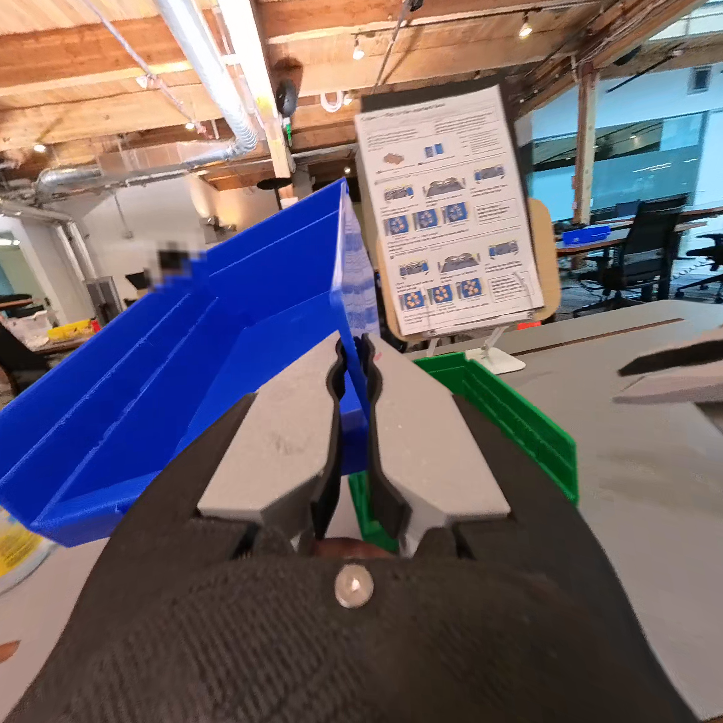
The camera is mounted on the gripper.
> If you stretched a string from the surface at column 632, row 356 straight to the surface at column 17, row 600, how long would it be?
Roughly 101.8 cm.
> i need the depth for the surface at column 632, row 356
Roughly 65.6 cm.
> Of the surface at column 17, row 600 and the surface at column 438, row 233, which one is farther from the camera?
The surface at column 438, row 233.
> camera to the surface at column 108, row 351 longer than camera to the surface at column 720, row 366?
Yes.
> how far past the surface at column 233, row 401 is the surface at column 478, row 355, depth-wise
Roughly 50.8 cm.
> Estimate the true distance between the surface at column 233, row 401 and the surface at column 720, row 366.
Roughly 33.7 cm.
